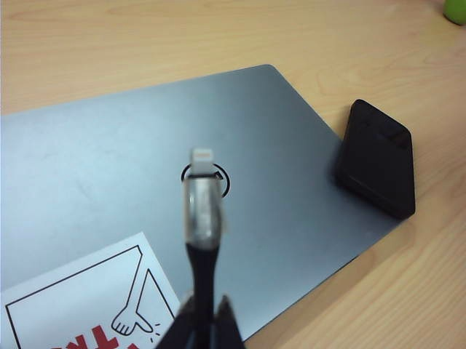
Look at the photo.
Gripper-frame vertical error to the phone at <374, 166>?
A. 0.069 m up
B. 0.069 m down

B. 0.069 m down

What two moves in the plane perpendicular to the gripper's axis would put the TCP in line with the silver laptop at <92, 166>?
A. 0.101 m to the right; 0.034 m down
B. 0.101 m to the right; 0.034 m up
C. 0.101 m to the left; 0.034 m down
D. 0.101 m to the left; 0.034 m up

C. 0.101 m to the left; 0.034 m down

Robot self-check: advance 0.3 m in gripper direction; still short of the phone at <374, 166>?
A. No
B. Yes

A. No

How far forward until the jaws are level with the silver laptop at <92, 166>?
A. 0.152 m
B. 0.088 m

A. 0.152 m

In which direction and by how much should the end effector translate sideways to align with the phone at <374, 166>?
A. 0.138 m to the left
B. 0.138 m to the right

B. 0.138 m to the right

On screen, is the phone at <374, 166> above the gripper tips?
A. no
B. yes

B. yes

